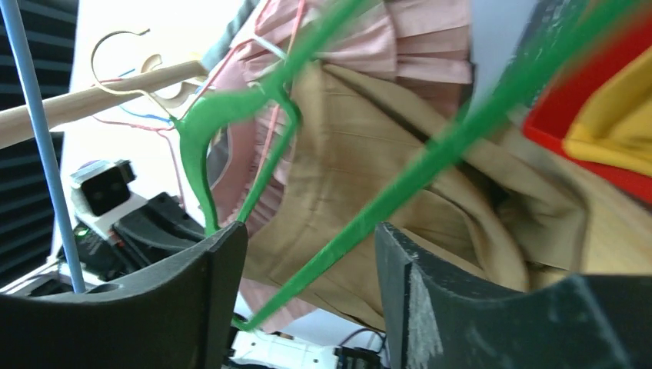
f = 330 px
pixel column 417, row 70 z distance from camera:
34.9 cm
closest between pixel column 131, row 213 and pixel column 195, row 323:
pixel column 195, row 323
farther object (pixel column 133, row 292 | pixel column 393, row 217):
pixel column 393, row 217
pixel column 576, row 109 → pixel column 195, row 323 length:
42.6 cm
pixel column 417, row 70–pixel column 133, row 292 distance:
34.4 cm
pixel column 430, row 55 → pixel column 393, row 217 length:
17.8 cm
